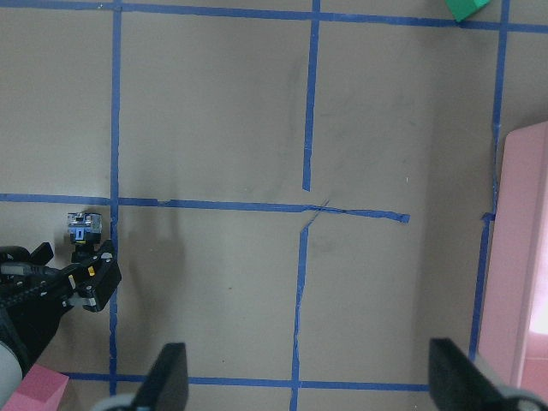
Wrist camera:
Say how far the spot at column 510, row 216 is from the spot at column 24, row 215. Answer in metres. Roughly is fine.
roughly 0.61 m

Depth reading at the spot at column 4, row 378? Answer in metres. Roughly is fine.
I'd say 0.30 m.

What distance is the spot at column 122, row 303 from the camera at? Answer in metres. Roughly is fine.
It's roughly 0.52 m from the lens.

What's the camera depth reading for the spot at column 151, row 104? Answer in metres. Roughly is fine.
I'd estimate 0.49 m.

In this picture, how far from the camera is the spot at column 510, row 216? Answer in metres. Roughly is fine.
Approximately 0.48 m.

